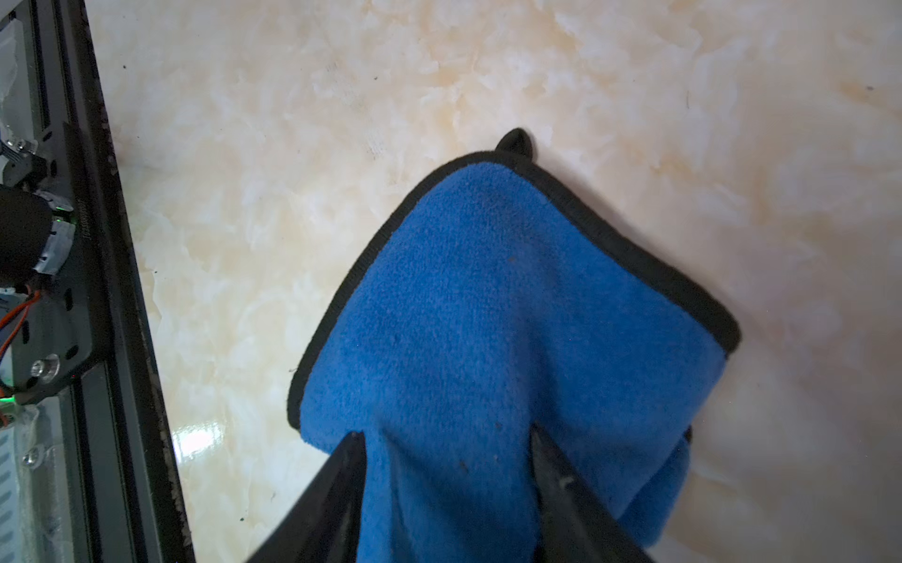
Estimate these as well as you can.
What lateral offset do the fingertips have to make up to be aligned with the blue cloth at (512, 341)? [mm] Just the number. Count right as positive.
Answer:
+22
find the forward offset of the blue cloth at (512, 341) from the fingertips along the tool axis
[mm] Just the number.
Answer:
16
